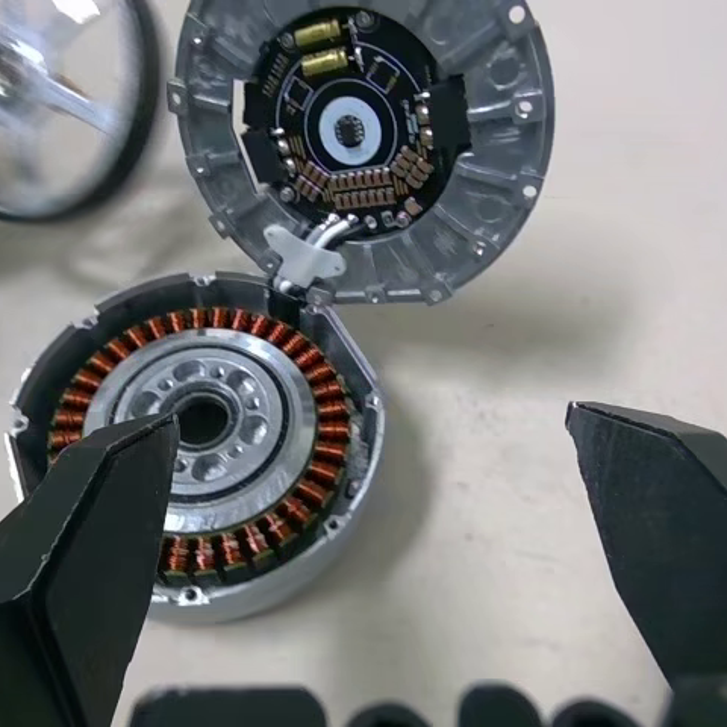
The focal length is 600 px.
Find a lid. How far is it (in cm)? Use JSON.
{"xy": [367, 150], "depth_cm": 14.4}
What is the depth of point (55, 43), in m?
0.16
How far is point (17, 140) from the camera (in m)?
0.17
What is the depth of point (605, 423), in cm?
9.1
